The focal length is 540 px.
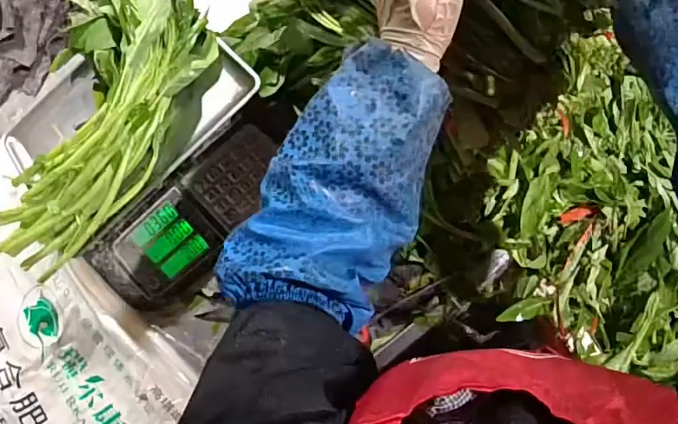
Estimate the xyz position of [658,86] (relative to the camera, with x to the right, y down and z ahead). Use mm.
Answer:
(220, -74, 302)

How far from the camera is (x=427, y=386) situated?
0.295 meters

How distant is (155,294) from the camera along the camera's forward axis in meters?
0.702

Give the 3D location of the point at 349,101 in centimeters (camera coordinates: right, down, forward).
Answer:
(1.0, -8.4, 40.8)

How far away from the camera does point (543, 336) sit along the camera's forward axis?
34.10 inches

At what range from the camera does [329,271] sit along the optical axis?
1.246ft

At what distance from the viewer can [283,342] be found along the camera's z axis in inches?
13.75

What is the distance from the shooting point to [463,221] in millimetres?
629

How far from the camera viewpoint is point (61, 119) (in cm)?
67.6

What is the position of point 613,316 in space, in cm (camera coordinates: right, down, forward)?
(41.9, 15.4, 71.0)

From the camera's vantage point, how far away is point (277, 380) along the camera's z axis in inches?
12.51

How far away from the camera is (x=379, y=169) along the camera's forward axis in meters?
0.400
